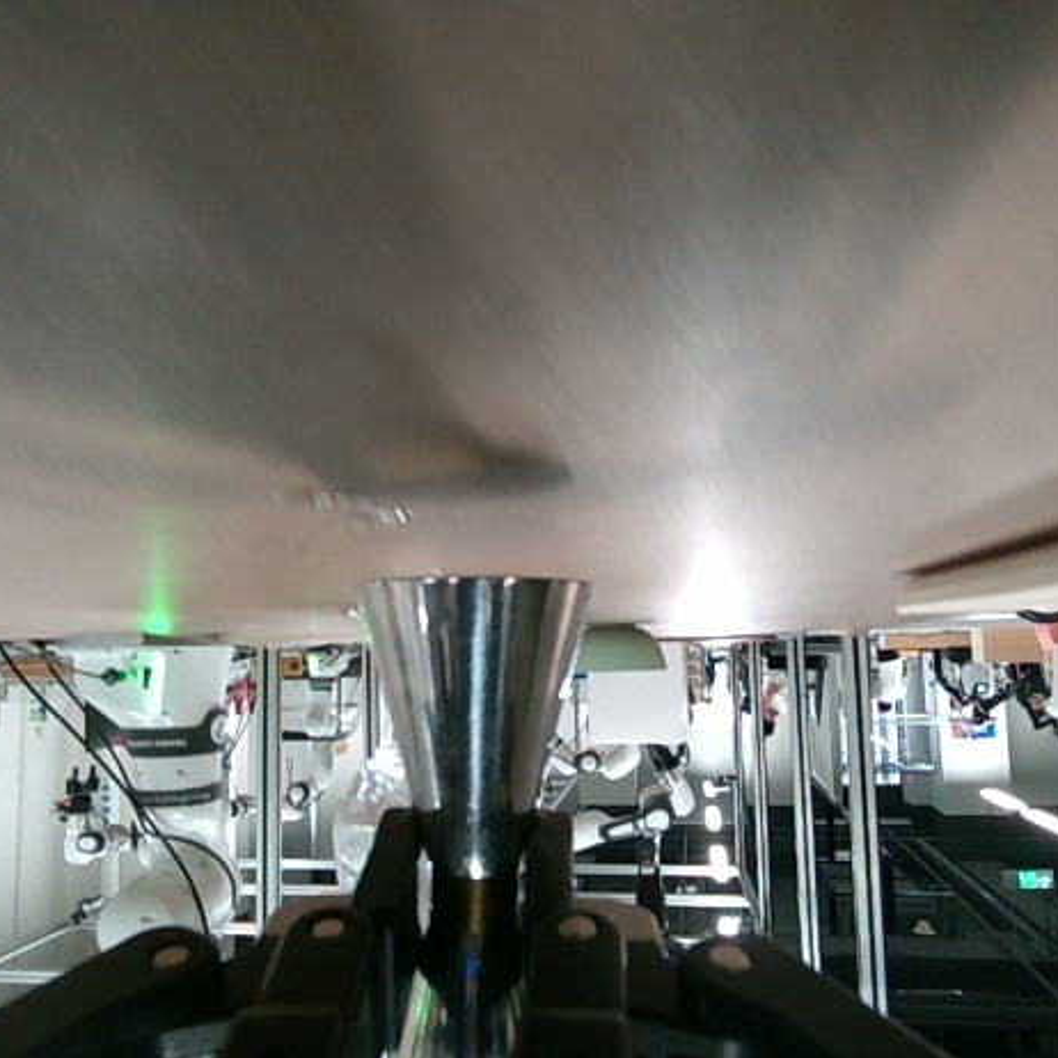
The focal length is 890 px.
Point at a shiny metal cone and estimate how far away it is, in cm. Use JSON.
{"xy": [472, 651], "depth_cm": 13.0}
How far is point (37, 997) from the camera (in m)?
0.102
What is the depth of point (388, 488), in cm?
15.5
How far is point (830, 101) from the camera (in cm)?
4.7
